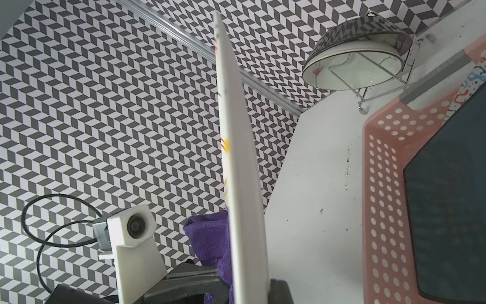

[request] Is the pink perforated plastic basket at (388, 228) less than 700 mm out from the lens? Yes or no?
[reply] Yes
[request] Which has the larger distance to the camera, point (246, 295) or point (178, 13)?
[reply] point (178, 13)
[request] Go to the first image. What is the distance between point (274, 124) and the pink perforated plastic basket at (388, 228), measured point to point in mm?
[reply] 622
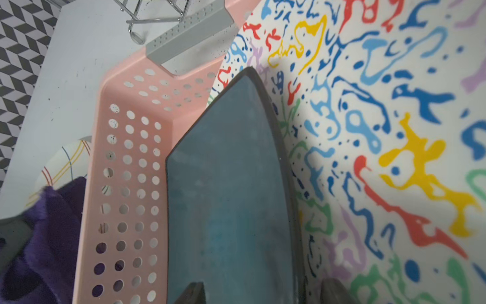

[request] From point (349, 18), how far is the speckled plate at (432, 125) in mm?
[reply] 53
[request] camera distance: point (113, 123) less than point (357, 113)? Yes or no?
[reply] No
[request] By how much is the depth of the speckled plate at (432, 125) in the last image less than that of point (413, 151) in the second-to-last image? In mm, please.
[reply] 268
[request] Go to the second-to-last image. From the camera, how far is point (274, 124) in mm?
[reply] 878
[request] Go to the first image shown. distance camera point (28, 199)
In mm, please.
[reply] 618
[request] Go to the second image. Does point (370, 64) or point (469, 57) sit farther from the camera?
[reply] point (370, 64)
